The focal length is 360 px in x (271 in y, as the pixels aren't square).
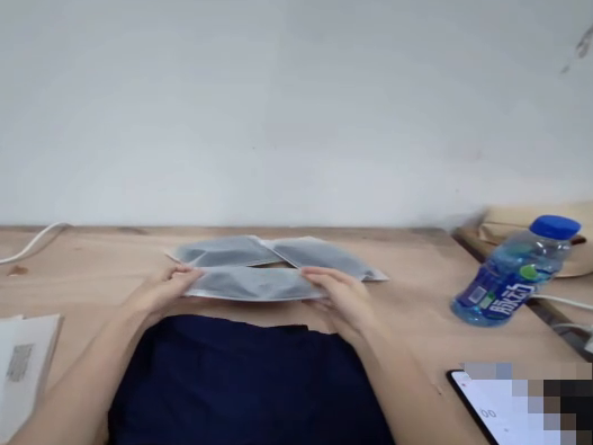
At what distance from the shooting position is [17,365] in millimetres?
350

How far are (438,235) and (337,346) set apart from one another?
432mm

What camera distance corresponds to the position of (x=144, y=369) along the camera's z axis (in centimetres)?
35.7

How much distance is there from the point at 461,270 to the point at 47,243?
0.725m

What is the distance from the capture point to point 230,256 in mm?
563

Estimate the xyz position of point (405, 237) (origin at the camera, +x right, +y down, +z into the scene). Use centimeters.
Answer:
(20.2, 4.4, 74.4)

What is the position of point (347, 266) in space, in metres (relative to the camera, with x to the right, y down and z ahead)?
(0.075, 0.092, 0.575)

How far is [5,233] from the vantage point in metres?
0.582

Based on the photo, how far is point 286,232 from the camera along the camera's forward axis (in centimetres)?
70.9

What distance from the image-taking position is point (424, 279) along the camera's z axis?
62.3 centimetres

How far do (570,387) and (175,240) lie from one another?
57.6cm

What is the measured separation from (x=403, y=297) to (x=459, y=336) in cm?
9.9

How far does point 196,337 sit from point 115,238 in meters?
0.330

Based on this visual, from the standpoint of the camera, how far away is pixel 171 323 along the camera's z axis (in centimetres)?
41.8

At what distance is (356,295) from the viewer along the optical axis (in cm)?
39.8

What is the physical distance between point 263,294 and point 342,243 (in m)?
0.279

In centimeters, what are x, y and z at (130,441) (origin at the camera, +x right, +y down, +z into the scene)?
(-15.5, 27.5, 29.4)

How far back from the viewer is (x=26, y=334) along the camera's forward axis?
39.1 centimetres
